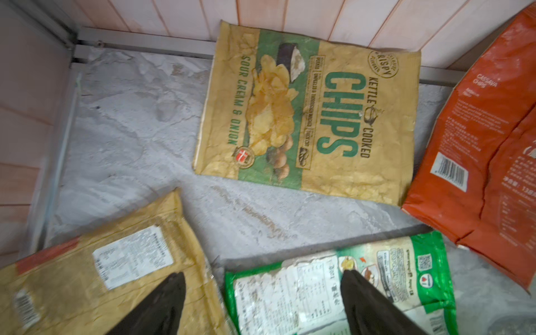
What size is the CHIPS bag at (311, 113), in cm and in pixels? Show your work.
Physical span ≈ 29.2 cm
Edges: (206, 97), (413, 129)
Apparent span = sqrt((413 - 206)^2 + (129 - 97)^2) = 209 px
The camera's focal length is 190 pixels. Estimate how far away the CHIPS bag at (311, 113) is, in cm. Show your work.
Distance = focal length * physical span / apparent span = 190 * 29.2 / 209 = 26.5 cm
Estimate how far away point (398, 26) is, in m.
0.24
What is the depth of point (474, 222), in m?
0.23
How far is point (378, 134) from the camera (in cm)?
25.8
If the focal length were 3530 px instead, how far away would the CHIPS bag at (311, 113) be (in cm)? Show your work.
Distance = focal length * physical span / apparent span = 3530 * 29.2 / 209 = 493.2 cm
